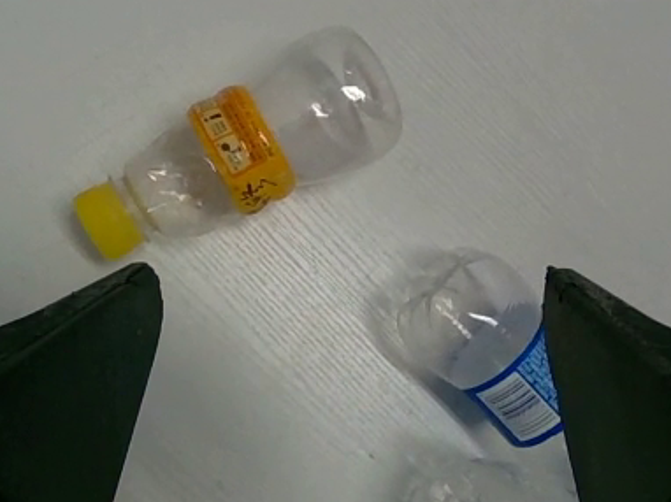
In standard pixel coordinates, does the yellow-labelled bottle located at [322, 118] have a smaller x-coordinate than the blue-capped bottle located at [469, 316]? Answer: yes
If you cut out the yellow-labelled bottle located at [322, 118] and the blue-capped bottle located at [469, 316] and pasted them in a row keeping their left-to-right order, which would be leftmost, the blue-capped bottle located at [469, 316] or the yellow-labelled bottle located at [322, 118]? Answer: the yellow-labelled bottle
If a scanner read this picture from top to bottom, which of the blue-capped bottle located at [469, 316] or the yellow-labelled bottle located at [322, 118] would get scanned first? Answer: the yellow-labelled bottle
